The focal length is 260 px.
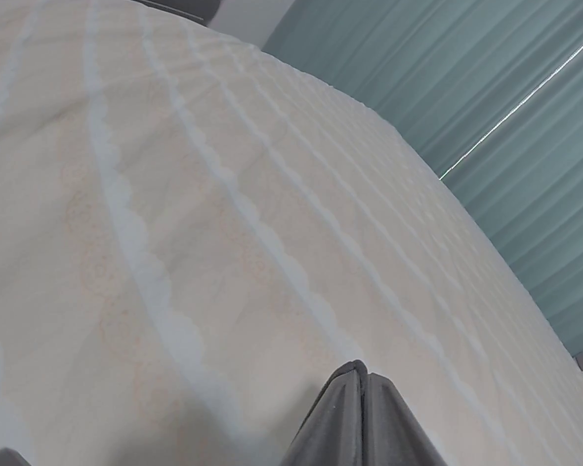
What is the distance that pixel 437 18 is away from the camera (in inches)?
39.61

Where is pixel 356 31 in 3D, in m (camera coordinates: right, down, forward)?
(0.326, -1.261, 1.336)

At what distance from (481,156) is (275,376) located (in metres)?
1.364

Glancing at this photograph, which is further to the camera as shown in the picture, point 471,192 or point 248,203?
point 471,192

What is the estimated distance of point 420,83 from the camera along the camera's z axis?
3.775 feet

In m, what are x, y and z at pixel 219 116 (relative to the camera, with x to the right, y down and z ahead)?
(-0.074, -0.113, 0.247)

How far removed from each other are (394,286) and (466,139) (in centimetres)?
123.8

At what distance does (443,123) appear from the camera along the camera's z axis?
3.634ft

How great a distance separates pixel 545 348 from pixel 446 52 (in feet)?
4.687

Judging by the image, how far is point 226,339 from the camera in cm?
11.6

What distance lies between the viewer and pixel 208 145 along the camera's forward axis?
20.7 centimetres

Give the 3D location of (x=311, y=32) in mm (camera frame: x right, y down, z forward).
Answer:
(57, -1392, 1546)

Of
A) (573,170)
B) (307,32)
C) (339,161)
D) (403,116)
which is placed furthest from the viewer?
(307,32)

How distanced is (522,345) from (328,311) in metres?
0.447

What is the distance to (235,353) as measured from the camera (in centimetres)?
11.4

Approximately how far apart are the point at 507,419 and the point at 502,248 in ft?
3.891

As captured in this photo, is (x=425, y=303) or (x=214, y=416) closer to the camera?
(x=214, y=416)

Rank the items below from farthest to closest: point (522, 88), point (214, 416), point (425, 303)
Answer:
point (522, 88) → point (425, 303) → point (214, 416)

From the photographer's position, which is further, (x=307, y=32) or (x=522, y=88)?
(x=307, y=32)

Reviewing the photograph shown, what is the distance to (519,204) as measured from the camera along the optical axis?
92.1 cm

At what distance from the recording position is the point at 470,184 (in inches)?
42.02

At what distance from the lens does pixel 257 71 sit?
41.5 cm

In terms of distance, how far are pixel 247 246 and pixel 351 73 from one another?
1631 millimetres
